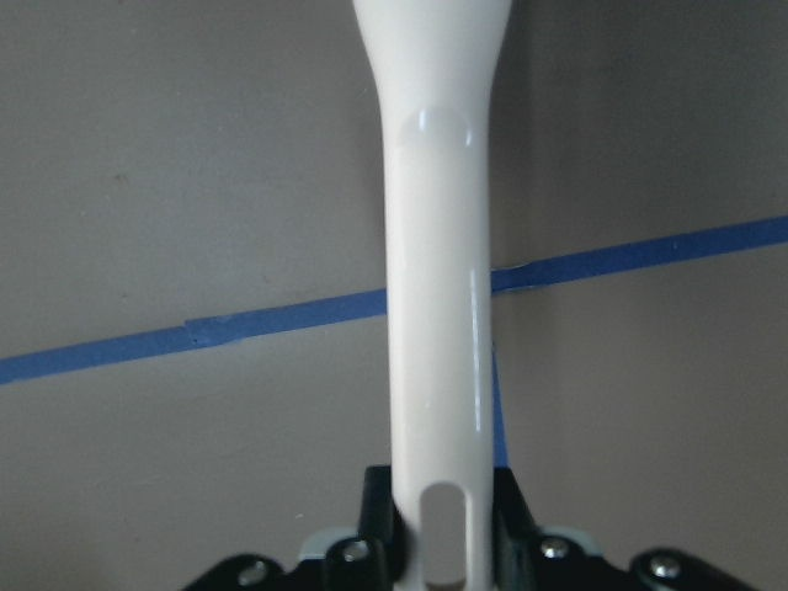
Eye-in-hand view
The white brush handle within 20 cm of the fingers' ends?
Yep.
